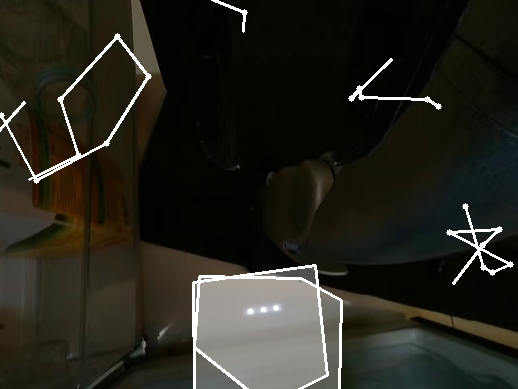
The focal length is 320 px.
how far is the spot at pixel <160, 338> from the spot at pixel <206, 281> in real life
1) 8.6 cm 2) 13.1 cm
2
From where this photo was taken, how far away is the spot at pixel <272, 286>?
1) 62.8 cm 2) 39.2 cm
1
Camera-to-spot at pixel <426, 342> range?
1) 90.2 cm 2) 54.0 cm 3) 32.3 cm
2
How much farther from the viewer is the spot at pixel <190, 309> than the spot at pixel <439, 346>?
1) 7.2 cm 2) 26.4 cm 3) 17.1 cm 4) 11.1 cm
4
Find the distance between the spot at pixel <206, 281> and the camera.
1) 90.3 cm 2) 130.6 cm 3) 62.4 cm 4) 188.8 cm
3
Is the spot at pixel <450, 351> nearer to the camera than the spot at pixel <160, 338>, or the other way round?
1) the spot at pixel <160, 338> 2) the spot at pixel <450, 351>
2
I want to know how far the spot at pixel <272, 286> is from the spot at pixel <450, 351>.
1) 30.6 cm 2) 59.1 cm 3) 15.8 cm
1
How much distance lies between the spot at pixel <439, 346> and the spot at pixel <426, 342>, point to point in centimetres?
3.4 cm.
